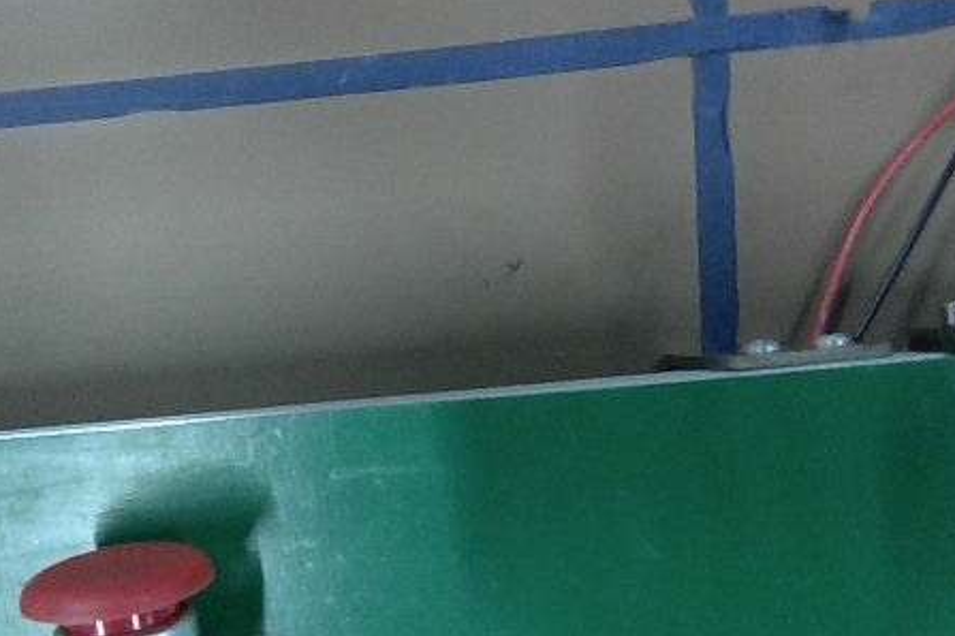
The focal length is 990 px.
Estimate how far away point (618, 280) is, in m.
0.276
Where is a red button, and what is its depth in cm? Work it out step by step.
Pixel: (114, 594)
Edge pixels: (20, 606), (212, 579)
Apparent size = sqrt((212 - 20)^2 + (606 - 579)^2) = 194 px
Real size ≈ 3.9 cm
Distance = focal length * real size / apparent size = 990 * 3.9 / 194 = 19.9 cm
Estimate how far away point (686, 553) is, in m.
0.213
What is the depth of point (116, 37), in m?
0.286
